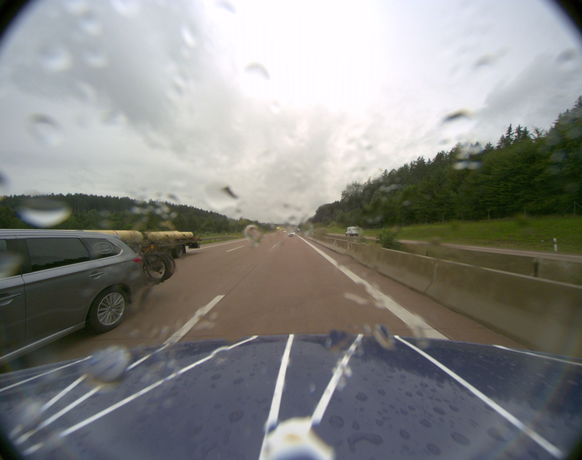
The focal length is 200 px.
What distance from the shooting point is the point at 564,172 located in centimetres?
2475

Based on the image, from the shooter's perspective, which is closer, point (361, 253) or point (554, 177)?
point (361, 253)

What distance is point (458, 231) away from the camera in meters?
33.7

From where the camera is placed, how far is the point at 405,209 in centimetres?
6014

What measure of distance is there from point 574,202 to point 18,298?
43.4m

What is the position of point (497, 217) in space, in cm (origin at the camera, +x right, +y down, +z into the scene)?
(3463, -239, 3447)

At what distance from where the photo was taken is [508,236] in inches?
991

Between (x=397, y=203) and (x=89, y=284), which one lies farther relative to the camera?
(x=397, y=203)

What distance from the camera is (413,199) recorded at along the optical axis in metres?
57.4

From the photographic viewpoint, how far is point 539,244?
21.0 metres

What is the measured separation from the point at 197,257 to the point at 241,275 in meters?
7.76

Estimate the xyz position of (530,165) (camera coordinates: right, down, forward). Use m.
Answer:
(33.21, -9.25, 28.46)

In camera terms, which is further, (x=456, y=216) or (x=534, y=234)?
(x=456, y=216)

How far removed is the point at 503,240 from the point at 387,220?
48386 millimetres

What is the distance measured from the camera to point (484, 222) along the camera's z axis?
33.2 metres

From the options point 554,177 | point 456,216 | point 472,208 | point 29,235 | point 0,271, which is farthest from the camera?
point 456,216

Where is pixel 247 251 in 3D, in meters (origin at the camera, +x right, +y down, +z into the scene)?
(-3.55, 1.56, 16.34)

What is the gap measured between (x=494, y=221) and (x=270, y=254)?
38206 mm

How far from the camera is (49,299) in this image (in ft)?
8.36

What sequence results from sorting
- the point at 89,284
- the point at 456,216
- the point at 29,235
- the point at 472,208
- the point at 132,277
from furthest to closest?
the point at 456,216, the point at 472,208, the point at 29,235, the point at 132,277, the point at 89,284

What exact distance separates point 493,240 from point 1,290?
37.4 meters

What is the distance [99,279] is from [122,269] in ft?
1.41

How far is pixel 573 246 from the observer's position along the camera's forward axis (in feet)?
60.2
